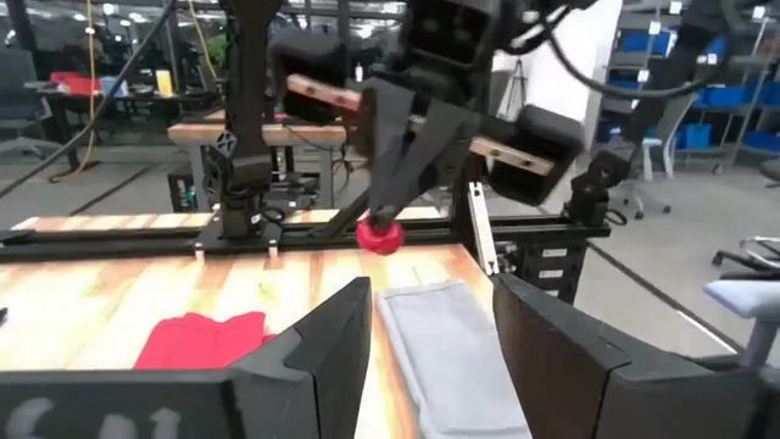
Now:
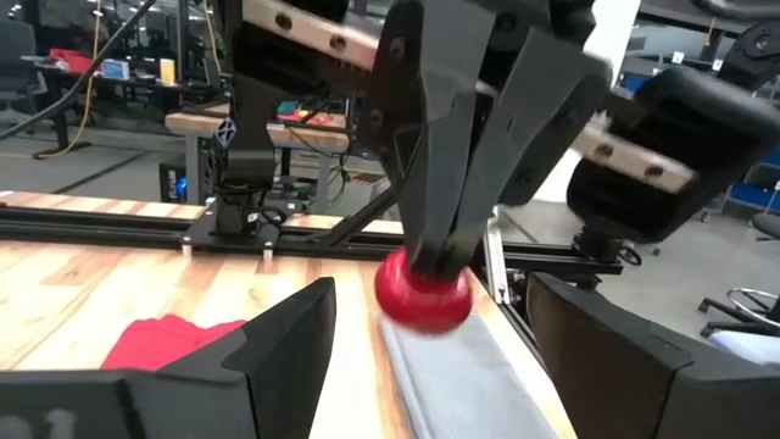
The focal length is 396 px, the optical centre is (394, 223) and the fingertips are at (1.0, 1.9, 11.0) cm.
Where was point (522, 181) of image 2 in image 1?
[444, 173]
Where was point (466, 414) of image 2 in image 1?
[455, 378]
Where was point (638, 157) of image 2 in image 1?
[516, 156]
